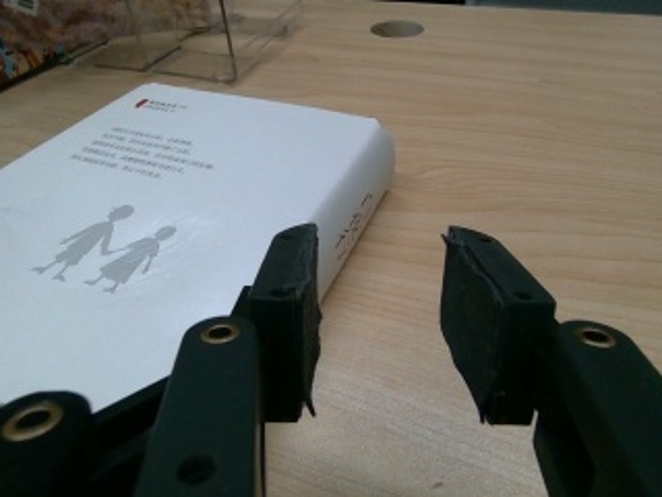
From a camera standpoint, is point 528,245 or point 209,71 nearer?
point 528,245

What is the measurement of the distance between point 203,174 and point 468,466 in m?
0.144

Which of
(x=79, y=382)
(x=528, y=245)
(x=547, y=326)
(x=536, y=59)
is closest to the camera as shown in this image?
(x=547, y=326)

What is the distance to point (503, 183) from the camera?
0.235 m

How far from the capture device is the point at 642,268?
0.187 metres

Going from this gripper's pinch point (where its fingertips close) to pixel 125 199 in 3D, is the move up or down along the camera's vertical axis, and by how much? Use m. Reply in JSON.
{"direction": "up", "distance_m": 0.025}

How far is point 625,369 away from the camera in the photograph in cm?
6.0

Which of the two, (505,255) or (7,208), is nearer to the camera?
(505,255)

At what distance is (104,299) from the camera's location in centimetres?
14.1

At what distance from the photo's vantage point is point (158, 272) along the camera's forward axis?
14.8 centimetres

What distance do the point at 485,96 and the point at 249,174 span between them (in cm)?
20.2

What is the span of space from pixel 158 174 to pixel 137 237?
3.8cm

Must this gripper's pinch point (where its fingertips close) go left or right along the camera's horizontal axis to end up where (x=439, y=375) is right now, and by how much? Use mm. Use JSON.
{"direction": "right", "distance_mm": 26}

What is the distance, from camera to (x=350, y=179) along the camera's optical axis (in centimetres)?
18.5

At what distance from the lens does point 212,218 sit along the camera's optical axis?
16.6cm

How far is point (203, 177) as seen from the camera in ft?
0.608

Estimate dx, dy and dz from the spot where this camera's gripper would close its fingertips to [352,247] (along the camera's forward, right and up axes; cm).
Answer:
(8.4, -0.3, 0.7)

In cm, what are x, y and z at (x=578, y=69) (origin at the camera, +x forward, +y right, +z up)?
(33.3, 18.8, 13.6)

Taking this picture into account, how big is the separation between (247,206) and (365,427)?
0.292 feet

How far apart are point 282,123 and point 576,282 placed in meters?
0.148

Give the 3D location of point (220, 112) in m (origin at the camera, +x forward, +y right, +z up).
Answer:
(0.224, -0.055, 0.067)

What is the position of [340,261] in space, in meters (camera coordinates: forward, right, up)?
(0.182, 0.004, -0.005)

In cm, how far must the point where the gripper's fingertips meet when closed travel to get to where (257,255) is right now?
5.5

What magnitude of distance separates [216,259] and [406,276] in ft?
0.269

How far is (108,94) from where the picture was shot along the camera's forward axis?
0.345m

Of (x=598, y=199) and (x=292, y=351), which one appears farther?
(x=598, y=199)

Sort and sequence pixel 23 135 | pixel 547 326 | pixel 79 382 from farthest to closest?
pixel 23 135
pixel 79 382
pixel 547 326
